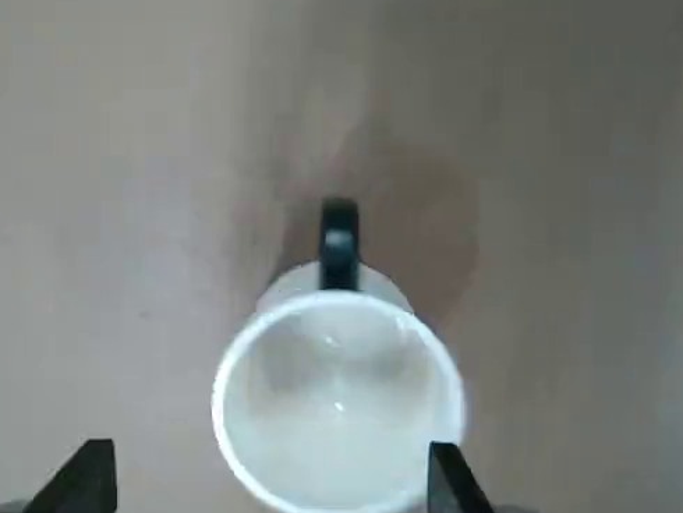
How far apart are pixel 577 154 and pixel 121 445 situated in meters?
0.284

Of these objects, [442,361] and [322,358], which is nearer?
[442,361]

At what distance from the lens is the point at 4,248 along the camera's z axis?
26.9 cm

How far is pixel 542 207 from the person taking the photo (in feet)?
0.903

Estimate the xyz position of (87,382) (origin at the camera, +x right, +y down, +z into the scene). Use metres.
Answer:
(-0.139, 0.069, 0.284)

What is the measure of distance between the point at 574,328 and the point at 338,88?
172 mm

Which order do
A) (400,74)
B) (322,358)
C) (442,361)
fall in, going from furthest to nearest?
(322,358) > (400,74) > (442,361)

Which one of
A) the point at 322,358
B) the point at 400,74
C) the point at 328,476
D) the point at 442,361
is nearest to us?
the point at 442,361

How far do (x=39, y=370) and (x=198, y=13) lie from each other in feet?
0.668

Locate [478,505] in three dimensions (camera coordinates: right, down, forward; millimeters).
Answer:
(27, 50, 108)

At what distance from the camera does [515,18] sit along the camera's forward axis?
25.8 centimetres

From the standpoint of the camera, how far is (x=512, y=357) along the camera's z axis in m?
0.290

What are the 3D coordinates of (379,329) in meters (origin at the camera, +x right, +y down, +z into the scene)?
(0.020, 0.038, 0.283)

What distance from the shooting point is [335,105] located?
10.32 inches

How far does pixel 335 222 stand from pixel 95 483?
0.409ft

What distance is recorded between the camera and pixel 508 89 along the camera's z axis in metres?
0.264

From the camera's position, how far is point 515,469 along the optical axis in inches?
11.89

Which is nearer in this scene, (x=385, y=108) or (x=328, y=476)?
(x=328, y=476)

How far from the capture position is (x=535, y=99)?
0.871ft

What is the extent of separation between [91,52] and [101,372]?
0.539 ft

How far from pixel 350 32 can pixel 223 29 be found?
60mm

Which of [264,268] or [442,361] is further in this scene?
[264,268]

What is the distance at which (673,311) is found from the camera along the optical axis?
28.8 centimetres
